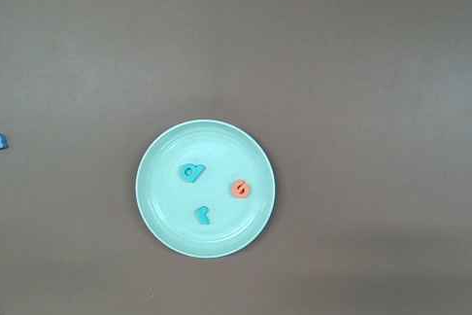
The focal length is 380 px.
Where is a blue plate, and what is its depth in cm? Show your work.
Location: (191, 209)
Edges: (135, 188), (274, 188)
Apparent size = 274 - 135 = 139 px
True size ≈ 19.8 cm
Distance = focal length × true size / apparent size = 380 × 19.8 / 139 = 54.1 cm
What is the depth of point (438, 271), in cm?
58.0
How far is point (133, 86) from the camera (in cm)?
53.5
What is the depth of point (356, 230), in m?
0.570
